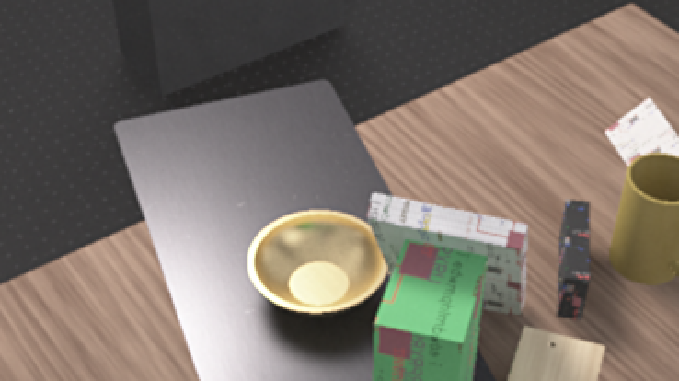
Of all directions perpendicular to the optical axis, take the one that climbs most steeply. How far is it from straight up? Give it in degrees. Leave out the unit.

43

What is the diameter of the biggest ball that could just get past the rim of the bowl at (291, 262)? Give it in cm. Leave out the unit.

12.2

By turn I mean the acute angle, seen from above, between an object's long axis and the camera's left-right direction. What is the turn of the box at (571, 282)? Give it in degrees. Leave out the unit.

81

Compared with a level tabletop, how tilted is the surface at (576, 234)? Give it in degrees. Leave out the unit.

0

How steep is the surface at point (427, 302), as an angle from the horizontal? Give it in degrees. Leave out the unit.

0

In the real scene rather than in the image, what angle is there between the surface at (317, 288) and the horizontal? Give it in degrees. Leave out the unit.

0

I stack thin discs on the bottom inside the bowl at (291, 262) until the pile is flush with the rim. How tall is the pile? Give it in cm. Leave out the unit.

3.4

